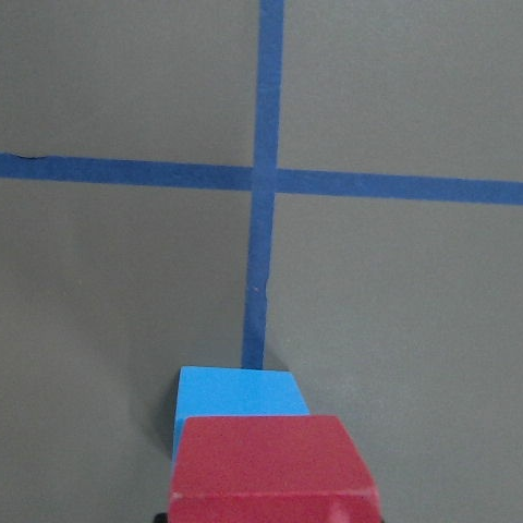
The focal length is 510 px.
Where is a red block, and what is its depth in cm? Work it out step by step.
Pixel: (258, 469)
Endpoints: (174, 469), (367, 469)
Size in pixels = 367 - 174 = 193 px
Physical size ≈ 4.8 cm
Distance from the camera = focal length · physical size / size in pixels = 510 · 4.8 / 193 = 12.7 cm
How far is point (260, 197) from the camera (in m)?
0.213
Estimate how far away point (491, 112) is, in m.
0.213
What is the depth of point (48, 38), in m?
0.197
